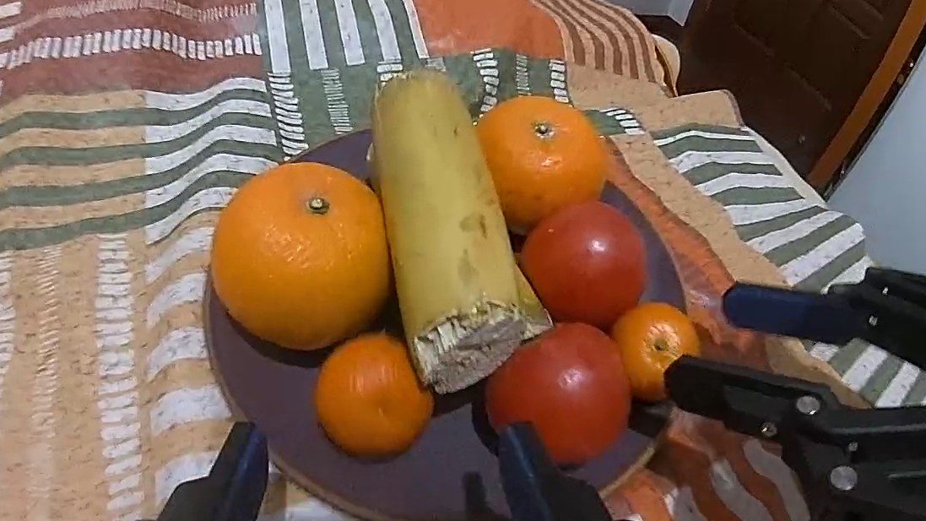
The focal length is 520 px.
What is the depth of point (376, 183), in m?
0.180
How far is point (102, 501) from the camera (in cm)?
15.4
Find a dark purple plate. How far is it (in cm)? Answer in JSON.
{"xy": [438, 486], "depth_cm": 15.9}
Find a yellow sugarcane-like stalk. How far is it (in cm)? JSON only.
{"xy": [467, 303], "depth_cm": 13.8}
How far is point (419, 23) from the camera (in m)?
0.321
